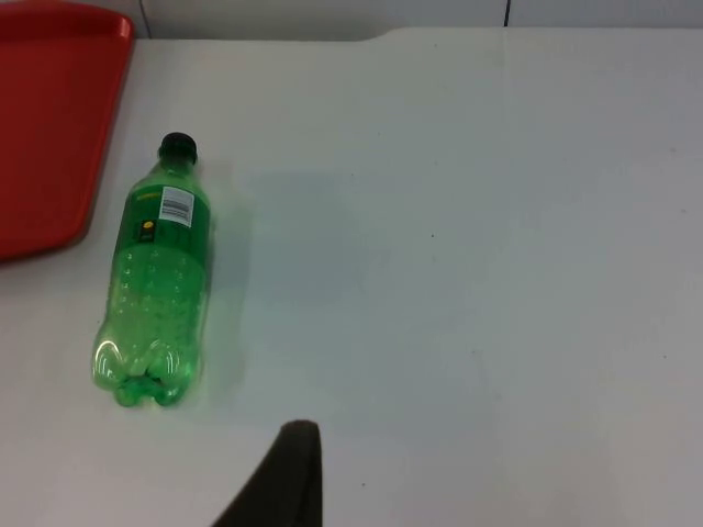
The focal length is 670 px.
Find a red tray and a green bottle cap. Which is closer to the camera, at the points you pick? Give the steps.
Red tray: at (64, 52), depth ≈ 72.3 cm
Green bottle cap: at (177, 143), depth ≈ 56.0 cm
Depths: 56.0 < 72.3
Closer to the camera: green bottle cap
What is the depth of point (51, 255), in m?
0.537
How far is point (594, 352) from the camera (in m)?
0.456
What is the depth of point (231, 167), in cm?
59.6
